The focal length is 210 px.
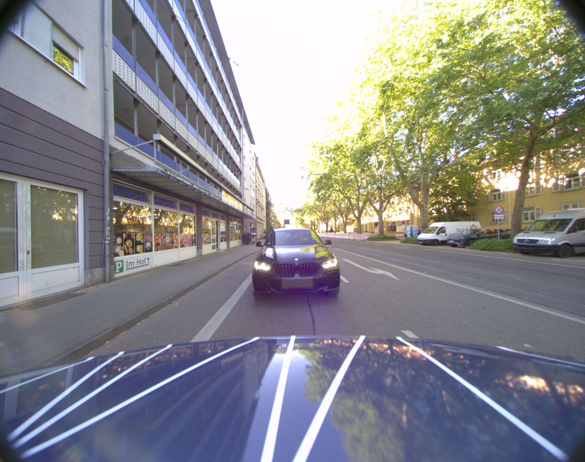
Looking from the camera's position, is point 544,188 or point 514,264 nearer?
point 514,264

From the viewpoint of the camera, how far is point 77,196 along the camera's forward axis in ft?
16.6

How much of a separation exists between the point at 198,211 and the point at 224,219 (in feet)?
20.2

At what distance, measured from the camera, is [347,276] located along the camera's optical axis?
7.48 metres

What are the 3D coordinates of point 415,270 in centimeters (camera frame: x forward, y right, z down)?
(835, 497, 150)

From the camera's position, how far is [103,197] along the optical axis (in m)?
5.52

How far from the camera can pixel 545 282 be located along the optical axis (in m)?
6.05

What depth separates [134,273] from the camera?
6.96 meters

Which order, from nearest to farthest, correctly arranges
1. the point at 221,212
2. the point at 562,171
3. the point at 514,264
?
the point at 514,264 → the point at 221,212 → the point at 562,171

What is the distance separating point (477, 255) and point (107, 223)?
18.8 m

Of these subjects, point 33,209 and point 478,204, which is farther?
point 478,204

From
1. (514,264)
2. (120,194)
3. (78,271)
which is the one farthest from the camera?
(514,264)

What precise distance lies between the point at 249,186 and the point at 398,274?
999 inches

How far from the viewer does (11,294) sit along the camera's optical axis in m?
3.81

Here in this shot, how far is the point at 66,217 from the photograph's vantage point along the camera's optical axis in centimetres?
487

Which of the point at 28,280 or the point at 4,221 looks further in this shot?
the point at 28,280

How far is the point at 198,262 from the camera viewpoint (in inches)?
427

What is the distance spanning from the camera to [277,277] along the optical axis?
430 centimetres

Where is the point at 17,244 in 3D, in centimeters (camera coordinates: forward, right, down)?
(392, -526, 21)

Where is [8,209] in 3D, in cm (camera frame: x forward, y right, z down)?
(385, -533, -45)

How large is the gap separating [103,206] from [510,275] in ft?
41.5

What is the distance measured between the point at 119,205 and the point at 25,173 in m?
2.41

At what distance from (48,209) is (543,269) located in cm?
1552
